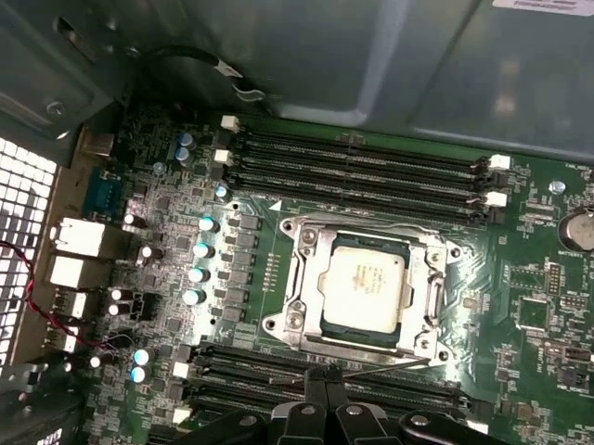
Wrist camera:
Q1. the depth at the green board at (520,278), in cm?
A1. Its depth is about 20.0 centimetres.

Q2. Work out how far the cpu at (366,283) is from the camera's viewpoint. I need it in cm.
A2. I'd estimate 19.6 centimetres.

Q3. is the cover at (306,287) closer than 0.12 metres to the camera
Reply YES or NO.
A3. NO

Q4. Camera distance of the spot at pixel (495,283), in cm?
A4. The camera is 20.0 centimetres from the spot at pixel (495,283).

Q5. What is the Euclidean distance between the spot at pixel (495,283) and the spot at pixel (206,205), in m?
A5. About 0.168 metres apart.

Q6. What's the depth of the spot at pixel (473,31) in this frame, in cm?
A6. About 12.7 centimetres from the camera.

